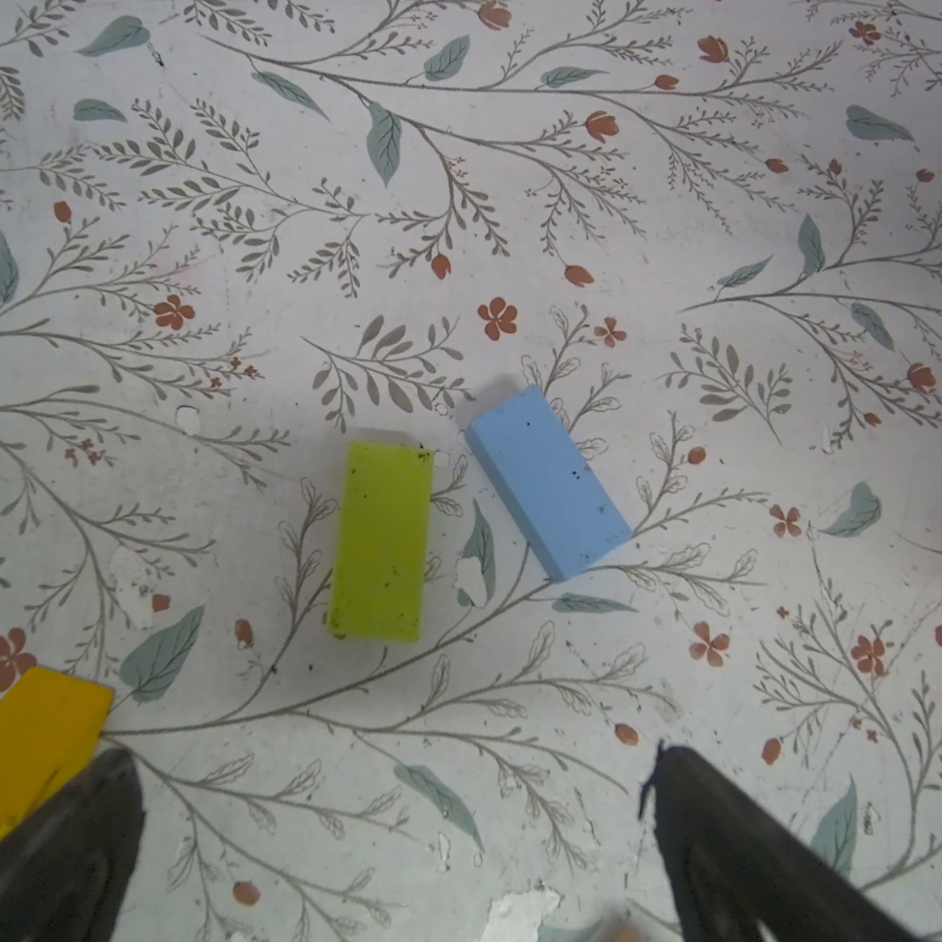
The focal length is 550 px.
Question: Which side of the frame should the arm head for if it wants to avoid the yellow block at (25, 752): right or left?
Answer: Right

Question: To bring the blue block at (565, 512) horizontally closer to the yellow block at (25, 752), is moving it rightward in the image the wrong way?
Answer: Yes

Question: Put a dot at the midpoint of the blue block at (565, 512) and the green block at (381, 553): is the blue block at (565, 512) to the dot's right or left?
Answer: Right

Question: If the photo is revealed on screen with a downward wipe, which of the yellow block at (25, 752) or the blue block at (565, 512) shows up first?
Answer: The blue block

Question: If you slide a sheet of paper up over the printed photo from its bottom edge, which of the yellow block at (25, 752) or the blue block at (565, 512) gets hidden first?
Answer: The yellow block

